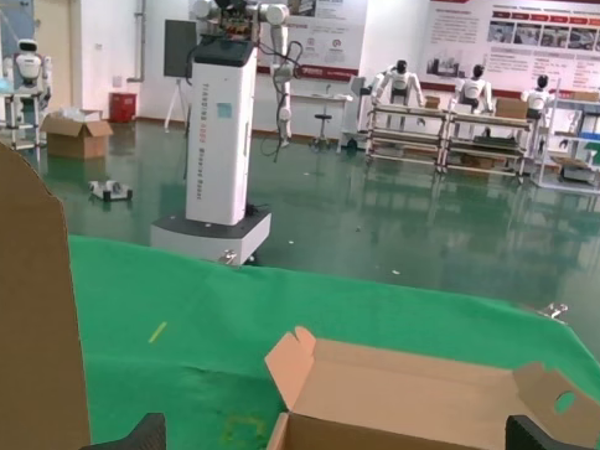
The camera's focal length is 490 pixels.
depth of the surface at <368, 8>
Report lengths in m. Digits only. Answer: 6.032
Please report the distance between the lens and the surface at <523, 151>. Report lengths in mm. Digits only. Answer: 5475
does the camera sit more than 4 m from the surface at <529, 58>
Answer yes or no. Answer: yes
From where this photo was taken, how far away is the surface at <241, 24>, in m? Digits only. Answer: 2.493
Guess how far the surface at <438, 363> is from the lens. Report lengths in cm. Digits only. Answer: 56.6
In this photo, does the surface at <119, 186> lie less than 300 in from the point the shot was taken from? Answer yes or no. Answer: yes
